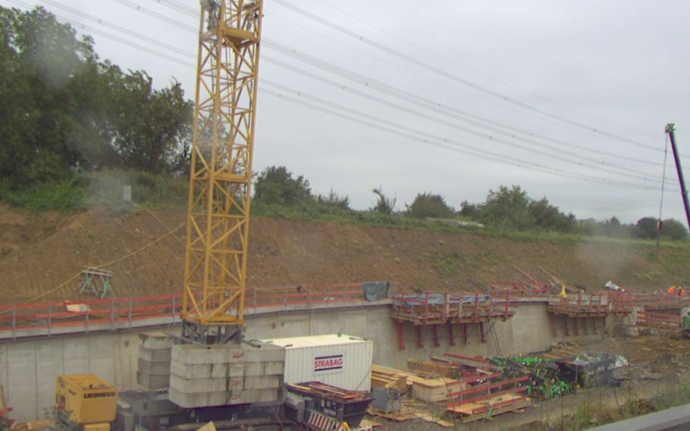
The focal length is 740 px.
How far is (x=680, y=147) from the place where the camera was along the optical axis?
5973 centimetres

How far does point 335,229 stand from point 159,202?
15.1 m

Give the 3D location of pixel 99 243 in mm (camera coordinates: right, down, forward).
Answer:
(-14657, 1579, 43447)

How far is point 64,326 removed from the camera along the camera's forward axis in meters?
33.3

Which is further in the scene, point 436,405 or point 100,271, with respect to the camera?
point 100,271

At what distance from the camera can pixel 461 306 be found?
166ft

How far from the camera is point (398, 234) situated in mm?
64972

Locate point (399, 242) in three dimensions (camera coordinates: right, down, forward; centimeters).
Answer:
(456, 220, 6351)

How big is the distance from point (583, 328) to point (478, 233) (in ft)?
45.4

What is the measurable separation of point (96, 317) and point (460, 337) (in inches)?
1081

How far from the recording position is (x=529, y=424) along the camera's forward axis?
105 ft

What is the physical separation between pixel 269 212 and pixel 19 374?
90.1 ft

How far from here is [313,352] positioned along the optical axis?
3419 centimetres

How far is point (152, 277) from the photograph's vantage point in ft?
139

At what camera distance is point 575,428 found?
31585 mm

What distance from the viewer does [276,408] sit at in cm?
2805

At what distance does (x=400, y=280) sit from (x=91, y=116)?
31460 mm

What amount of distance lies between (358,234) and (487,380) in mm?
23640

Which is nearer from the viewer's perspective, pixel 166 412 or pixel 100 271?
pixel 166 412

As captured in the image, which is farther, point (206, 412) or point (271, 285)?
point (271, 285)

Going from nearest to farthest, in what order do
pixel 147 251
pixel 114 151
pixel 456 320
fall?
pixel 147 251, pixel 456 320, pixel 114 151

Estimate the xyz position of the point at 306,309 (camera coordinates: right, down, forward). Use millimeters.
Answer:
(-2312, 5449, 44327)

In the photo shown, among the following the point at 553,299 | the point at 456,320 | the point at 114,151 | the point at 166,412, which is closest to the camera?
the point at 166,412
